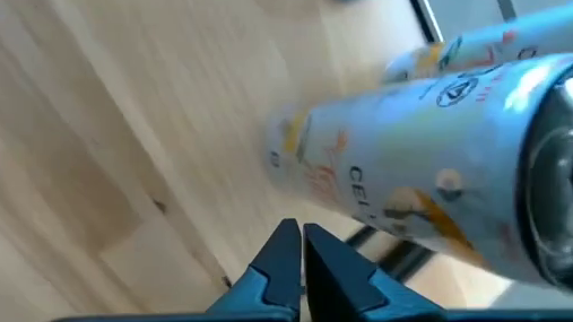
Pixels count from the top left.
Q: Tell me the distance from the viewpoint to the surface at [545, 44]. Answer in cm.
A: From where the picture was taken, the surface at [545, 44] is about 15.0 cm away.
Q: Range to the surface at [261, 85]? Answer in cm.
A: Looking through the camera, the surface at [261, 85] is about 21.5 cm away.
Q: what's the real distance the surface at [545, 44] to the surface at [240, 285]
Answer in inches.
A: The 3D distance between the surface at [545, 44] and the surface at [240, 285] comes to 6.2 in.
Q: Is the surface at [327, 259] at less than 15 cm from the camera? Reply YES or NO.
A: YES
